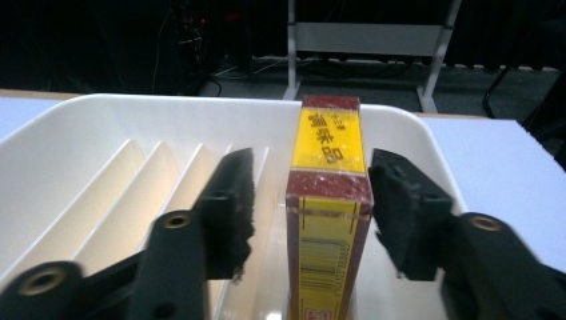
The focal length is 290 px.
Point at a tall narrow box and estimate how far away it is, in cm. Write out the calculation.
Position in the image: (329, 199)
Edge pixels: (286, 208), (370, 208)
Apparent size = 370 - 286 = 84 px
True size: about 2.2 cm
Depth = focal length * true size / apparent size = 290 * 2.2 / 84 = 7.6 cm
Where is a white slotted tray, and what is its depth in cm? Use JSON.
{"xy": [108, 163], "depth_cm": 18.8}
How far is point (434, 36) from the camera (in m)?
1.45
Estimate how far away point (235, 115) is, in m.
0.19
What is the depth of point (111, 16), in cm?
119.4
